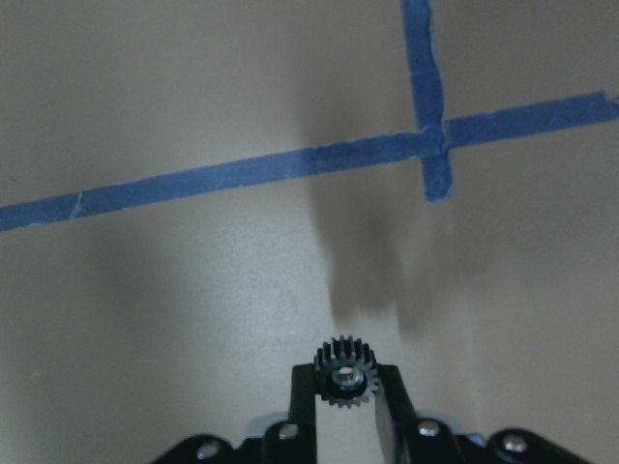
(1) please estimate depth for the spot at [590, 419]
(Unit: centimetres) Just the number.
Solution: 17.7
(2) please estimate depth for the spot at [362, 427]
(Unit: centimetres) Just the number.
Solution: 19.2
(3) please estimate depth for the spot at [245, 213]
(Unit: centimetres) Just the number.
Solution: 17.1
